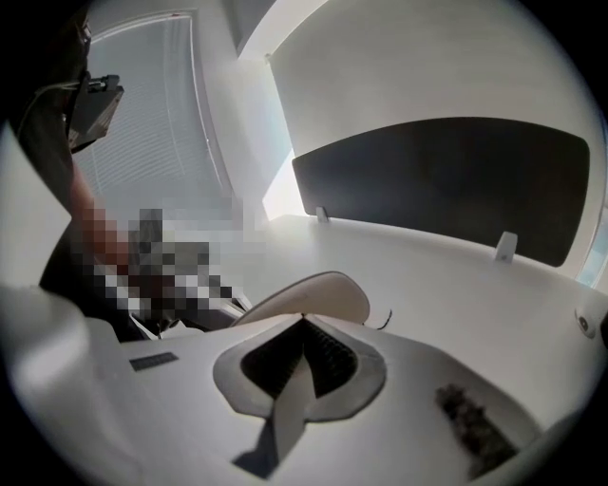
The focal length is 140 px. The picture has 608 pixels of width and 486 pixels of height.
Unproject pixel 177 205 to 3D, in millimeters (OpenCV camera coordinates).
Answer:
(-606, -176, 534)

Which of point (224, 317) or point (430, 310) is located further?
point (430, 310)

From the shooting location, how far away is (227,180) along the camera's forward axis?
0.63 metres

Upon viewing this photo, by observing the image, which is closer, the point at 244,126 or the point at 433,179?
the point at 433,179

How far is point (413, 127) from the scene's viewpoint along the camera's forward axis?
194 mm

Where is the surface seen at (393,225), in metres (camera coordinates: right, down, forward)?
(0.229, -0.045, 0.338)

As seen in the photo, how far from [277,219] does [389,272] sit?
646mm

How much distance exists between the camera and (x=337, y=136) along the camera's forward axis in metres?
0.51

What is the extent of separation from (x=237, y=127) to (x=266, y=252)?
68.4cm

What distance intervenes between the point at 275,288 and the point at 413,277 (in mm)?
261

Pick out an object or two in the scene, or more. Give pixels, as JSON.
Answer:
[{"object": "lid", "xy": [319, 288]}]

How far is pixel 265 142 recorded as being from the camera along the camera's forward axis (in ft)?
2.25

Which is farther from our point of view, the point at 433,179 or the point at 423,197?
the point at 423,197

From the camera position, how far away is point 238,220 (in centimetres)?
71.8

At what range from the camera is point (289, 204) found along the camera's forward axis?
0.86 metres

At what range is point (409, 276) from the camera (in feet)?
0.70

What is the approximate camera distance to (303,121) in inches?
23.08

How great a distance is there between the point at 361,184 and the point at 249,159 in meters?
0.61
